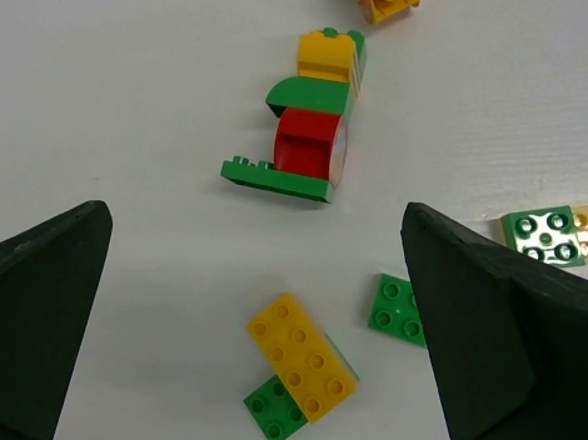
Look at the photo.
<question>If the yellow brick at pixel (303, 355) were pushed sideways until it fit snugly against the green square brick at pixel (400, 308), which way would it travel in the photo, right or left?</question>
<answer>right</answer>
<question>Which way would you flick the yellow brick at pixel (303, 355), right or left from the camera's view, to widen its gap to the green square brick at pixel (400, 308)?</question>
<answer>left</answer>
